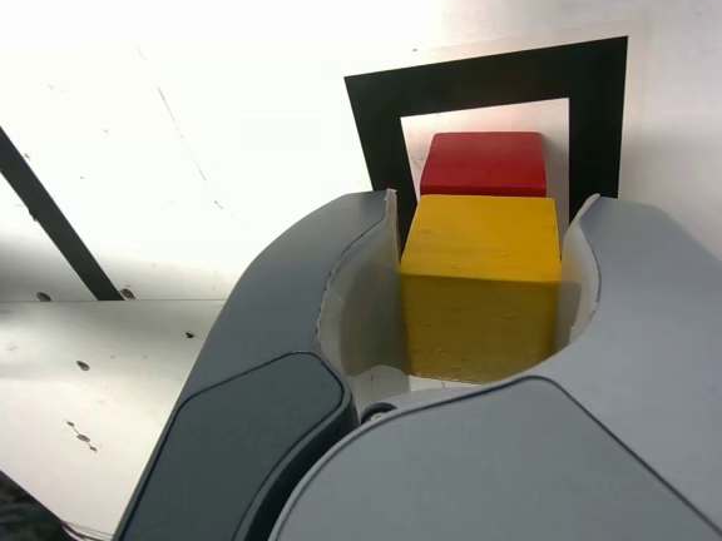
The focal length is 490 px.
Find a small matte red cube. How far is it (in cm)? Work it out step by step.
Pixel: (497, 164)
Opposite edges: (425, 164), (544, 164)
Apparent span = 544 - 425 = 119 px
Actual span ≈ 3.9 cm
Depth = focal length · actual span / apparent span = 490 · 3.9 / 119 = 16.1 cm
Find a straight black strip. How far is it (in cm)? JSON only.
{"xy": [57, 231], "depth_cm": 26.2}
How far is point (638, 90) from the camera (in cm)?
16.5
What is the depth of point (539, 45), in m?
0.163
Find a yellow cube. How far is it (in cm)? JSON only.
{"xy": [480, 262], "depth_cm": 11.6}
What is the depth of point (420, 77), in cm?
17.6
